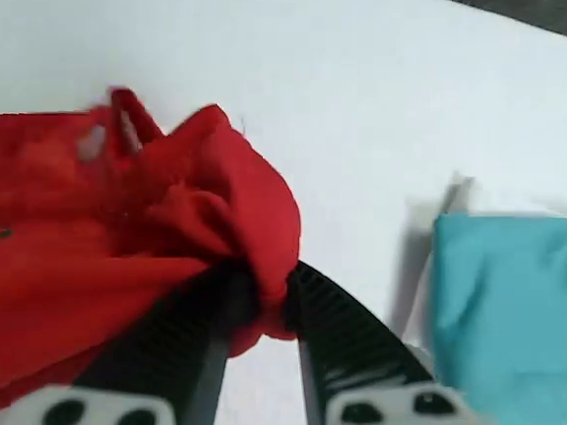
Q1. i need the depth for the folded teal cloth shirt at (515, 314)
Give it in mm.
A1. It's about 257 mm away.

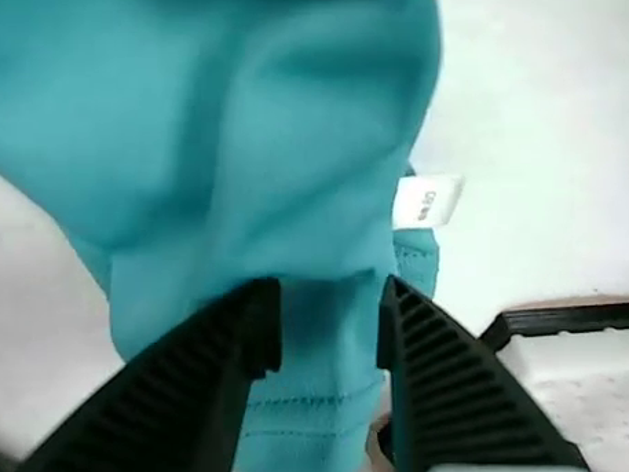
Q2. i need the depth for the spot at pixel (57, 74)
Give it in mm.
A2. It's about 124 mm away.

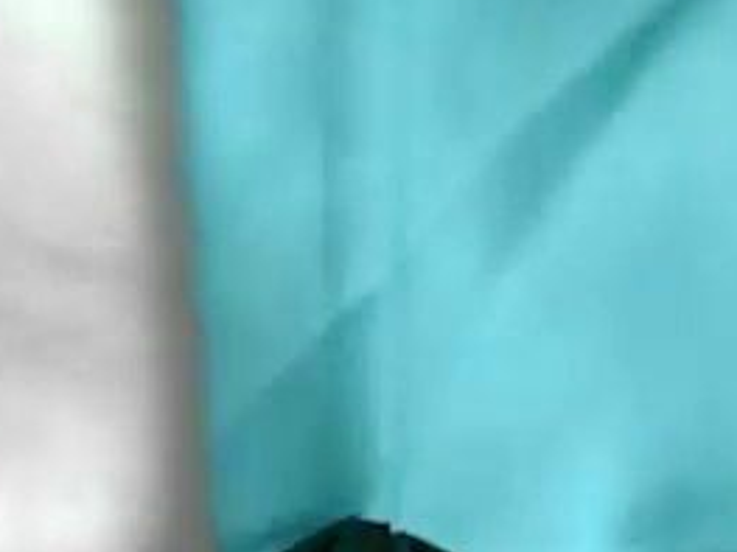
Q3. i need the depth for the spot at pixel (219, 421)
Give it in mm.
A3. It's about 132 mm away.

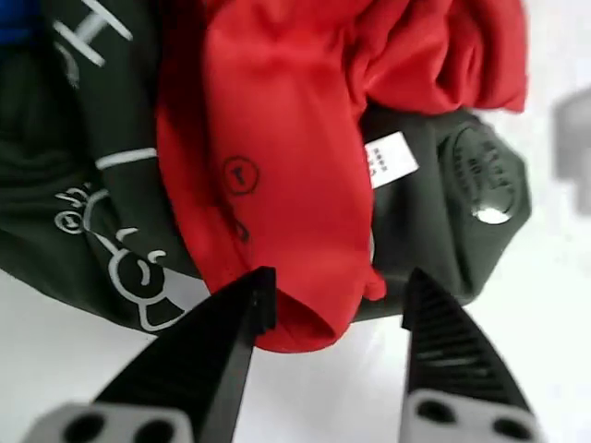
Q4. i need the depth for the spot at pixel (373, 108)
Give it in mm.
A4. It's about 150 mm away.

